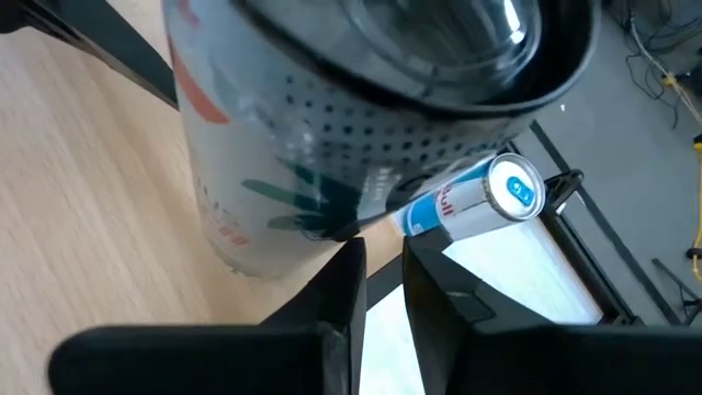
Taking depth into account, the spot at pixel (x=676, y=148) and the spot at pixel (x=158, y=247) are 287.6 cm apart.
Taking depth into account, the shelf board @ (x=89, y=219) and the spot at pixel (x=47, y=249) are 1.9 cm apart.
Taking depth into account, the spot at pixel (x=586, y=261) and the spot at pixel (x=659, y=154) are 225.4 cm apart.
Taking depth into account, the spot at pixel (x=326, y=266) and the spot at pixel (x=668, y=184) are 264.8 cm apart.
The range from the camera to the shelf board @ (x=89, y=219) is 15.9 cm.
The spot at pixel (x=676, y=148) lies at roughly 213.4 cm from the camera.
